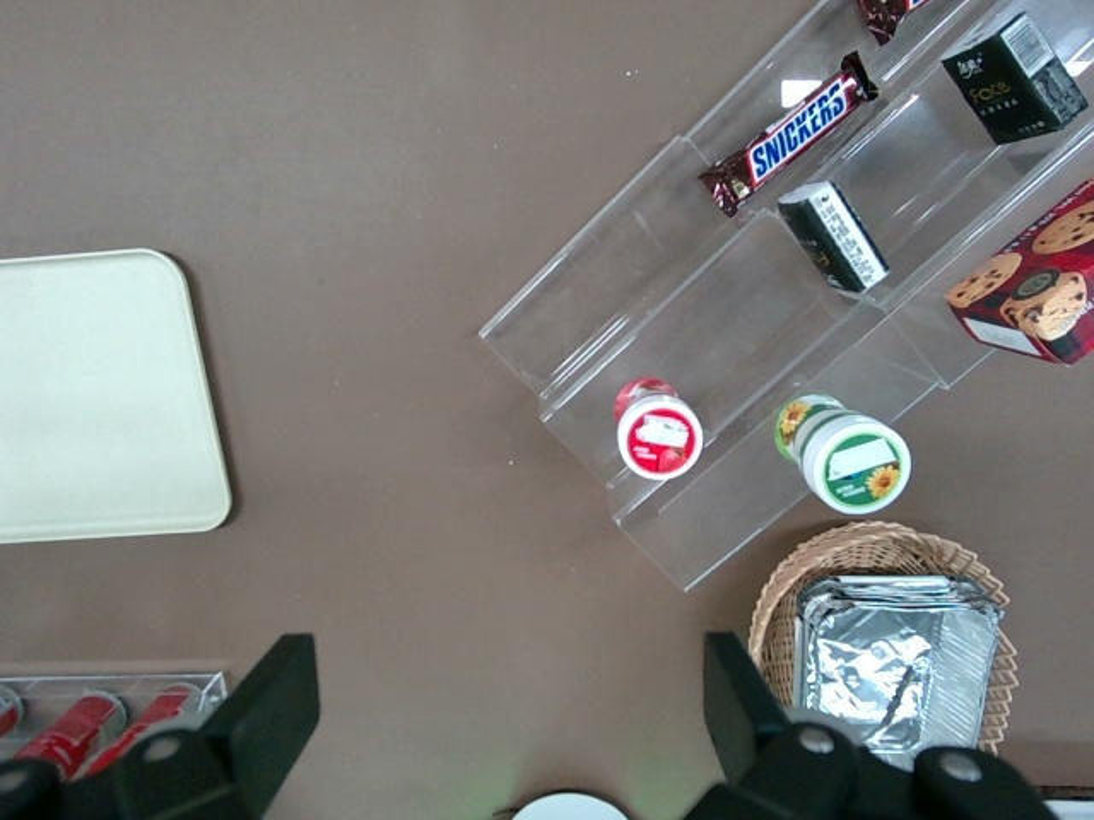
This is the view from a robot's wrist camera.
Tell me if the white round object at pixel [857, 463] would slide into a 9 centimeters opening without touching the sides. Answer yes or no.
yes
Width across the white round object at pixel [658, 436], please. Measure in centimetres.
Around 4.8 centimeters, I'd say.
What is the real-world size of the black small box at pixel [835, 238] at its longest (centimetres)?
around 7.7 centimeters
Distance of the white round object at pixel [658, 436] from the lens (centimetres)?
Somewhere near 38.6 centimeters.
